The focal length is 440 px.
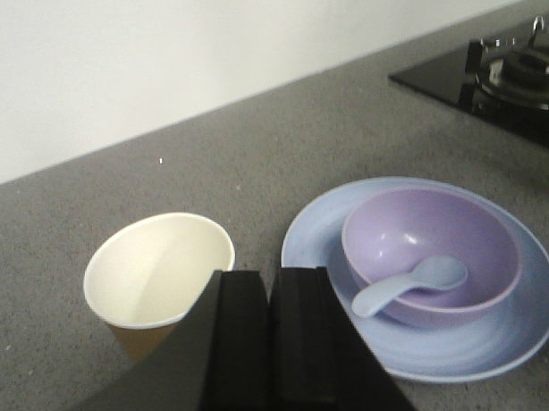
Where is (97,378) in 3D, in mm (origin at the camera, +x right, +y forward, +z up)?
(-140, 354, -136)

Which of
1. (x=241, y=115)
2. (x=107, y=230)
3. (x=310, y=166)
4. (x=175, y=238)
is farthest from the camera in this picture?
(x=241, y=115)

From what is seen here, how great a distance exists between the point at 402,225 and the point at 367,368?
35.3 cm

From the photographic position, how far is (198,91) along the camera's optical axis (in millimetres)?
672

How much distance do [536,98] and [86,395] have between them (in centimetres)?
64.3

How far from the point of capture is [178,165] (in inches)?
22.95

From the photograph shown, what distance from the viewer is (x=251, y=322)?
3.63 inches

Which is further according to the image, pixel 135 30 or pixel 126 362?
pixel 135 30

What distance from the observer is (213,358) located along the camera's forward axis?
80 mm

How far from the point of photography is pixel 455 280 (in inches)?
15.00

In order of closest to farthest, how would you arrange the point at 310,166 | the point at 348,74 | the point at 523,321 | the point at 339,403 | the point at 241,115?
the point at 339,403
the point at 523,321
the point at 310,166
the point at 241,115
the point at 348,74

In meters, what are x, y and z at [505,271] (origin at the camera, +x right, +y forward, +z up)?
(0.176, 0.344, -0.050)

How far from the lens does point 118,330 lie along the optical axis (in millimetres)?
249

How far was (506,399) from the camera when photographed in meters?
0.320

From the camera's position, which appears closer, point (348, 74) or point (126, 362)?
point (126, 362)

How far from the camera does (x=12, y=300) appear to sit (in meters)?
0.424

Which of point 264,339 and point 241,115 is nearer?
point 264,339

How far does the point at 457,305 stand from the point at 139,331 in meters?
0.248

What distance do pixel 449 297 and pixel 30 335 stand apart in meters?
0.358

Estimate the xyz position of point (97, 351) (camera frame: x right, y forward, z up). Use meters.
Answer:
(-0.148, 0.374, -0.122)

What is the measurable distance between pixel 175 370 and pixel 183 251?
24.6 cm

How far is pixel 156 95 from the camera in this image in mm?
639

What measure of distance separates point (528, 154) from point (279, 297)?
1.802 ft
